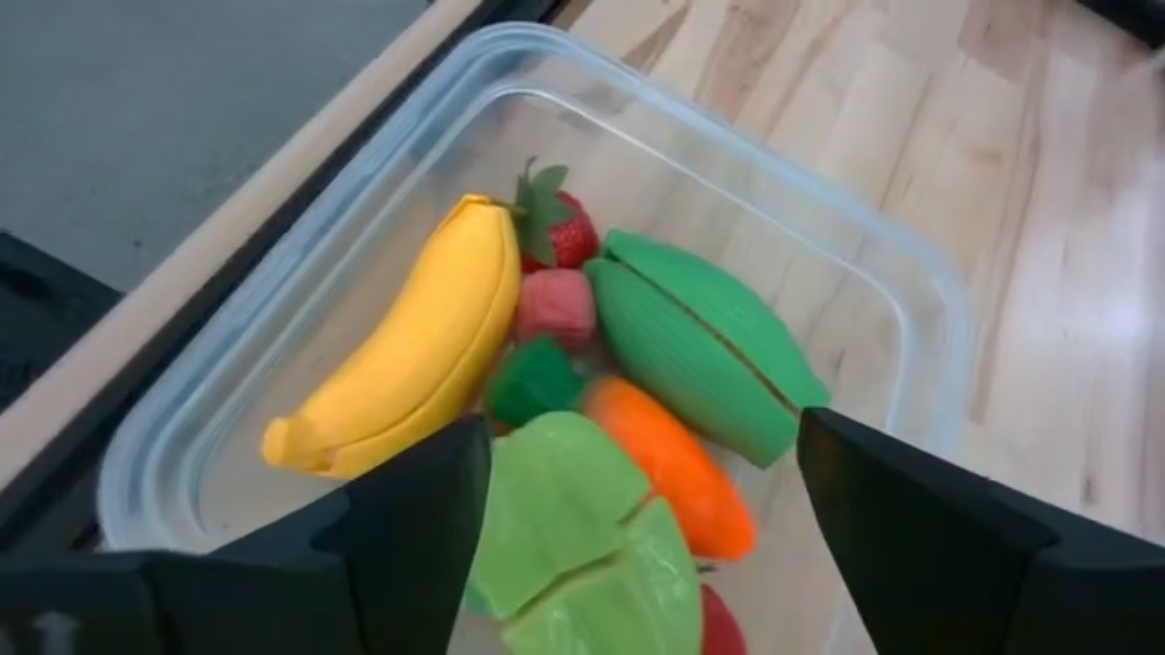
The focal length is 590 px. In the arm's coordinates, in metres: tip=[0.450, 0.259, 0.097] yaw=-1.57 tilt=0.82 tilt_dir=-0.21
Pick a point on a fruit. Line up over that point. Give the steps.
Fruit: at (701, 342)
Where the gripper would land: (602, 473)
Gap right in the picture ≈ 0.034 m
Gap up in the picture ≈ 0.044 m
Picture right, in the arm's axes = (cos(yaw), sin(yaw)) = (cos(-1.57), sin(-1.57)) = (0.001, -1.000)
Picture up, in the arm's axes = (-sin(yaw), cos(yaw)) = (1.000, 0.001)
Move = gap right * picture right + gap up * picture up = 0.034 * (0.001, -1.000) + 0.044 * (1.000, 0.001) = (0.044, -0.034) m
New position = tip + move = (0.450, 0.259) + (0.044, -0.034) = (0.494, 0.225) m
Distance to move = sqrt(0.044^2 + (-0.034)^2) = 0.056 m
Lined up already (within 0.02 m)? 0.056 >= 0.02, so no
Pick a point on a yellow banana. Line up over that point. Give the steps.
Yellow banana: at (403, 388)
Where the gripper would land: (602, 473)
Gap right in the picture ≈ -0.050 m
Gap up in the picture ≈ 0.026 m
Picture right, in the arm's axes = (cos(yaw), sin(yaw)) = (cos(-1.57), sin(-1.57)) = (0.001, -1.000)
Picture up, in the arm's axes = (-sin(yaw), cos(yaw)) = (1.000, 0.001)
Move = gap right * picture right + gap up * picture up = -0.050 * (0.001, -1.000) + 0.026 * (1.000, 0.001) = (0.026, 0.050) m
New position = tip + move = (0.450, 0.259) + (0.026, 0.050) = (0.476, 0.309) m
Distance to move = sqrt(0.026^2 + 0.050^2) = 0.056 m
Lined up already (within 0.02 m)? 0.056 >= 0.02, so no
